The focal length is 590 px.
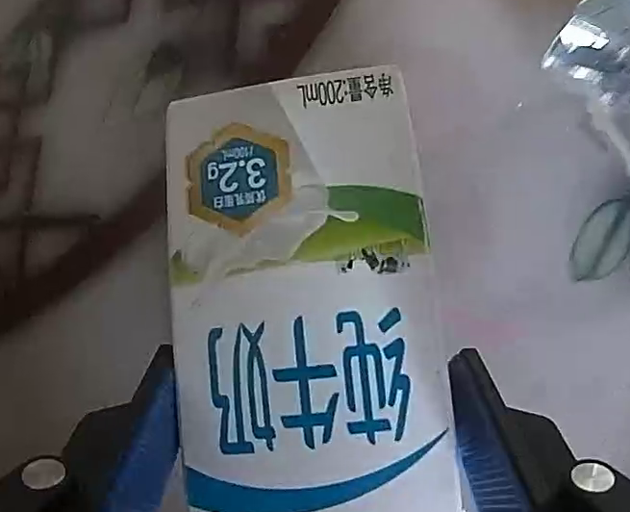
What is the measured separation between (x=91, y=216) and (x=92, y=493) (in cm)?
11.0

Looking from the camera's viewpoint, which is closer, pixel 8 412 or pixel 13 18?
pixel 8 412

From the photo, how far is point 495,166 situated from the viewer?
0.15 m

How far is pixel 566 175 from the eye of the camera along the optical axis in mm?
148

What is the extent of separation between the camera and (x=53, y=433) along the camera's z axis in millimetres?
157

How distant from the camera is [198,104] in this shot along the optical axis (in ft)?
0.40

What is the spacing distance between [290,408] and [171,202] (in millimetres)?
47

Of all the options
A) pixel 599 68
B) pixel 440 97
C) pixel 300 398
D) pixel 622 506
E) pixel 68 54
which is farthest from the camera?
pixel 68 54

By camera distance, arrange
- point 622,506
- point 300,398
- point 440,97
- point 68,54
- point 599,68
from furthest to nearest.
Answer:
1. point 68,54
2. point 440,97
3. point 599,68
4. point 300,398
5. point 622,506

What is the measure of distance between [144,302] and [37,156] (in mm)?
66

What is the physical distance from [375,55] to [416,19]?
18mm

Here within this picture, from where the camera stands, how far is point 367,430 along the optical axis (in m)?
0.10

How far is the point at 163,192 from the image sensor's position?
0.17 m

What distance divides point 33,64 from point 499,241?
16.8 cm

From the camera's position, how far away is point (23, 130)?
18.2 cm

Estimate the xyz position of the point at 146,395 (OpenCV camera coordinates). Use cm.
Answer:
(-2.9, 2.5, 9.9)

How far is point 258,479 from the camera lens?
4.02 inches

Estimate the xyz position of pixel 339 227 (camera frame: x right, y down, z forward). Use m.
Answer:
(0.004, -0.005, 0.109)

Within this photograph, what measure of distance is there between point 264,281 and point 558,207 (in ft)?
0.28

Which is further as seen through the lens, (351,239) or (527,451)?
(351,239)

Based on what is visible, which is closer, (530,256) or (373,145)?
(373,145)

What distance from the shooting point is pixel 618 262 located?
0.14m

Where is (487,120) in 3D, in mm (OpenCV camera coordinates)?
(47, -37, 155)
